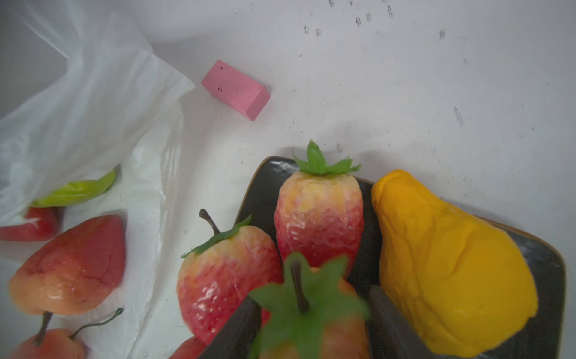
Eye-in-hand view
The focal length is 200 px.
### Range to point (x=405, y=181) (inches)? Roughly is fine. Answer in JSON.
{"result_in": 4}

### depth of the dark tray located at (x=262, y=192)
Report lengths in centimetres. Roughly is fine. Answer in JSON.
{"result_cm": 16}

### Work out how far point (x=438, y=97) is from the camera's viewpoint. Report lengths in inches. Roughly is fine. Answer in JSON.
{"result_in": 7}

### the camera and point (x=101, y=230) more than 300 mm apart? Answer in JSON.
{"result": false}

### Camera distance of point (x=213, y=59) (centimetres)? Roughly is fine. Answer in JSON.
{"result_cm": 22}

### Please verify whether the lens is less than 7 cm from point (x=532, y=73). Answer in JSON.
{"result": false}

